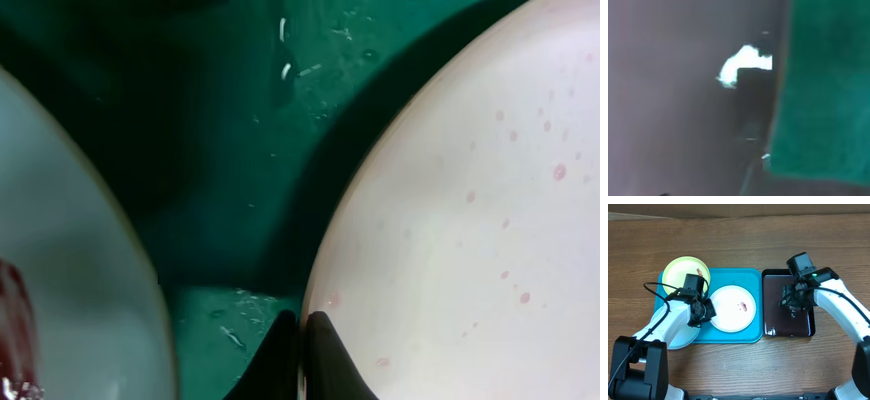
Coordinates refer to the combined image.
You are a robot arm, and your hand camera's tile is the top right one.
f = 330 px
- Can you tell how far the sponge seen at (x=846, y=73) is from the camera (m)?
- ~0.130 meters.
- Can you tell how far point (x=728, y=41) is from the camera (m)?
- ~0.161 meters.
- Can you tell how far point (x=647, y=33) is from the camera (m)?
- ~0.167 meters.
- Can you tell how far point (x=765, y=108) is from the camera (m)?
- ~0.166 meters.
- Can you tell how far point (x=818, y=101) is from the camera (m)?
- ~0.134 meters.
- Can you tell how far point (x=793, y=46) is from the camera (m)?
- ~0.132 meters.
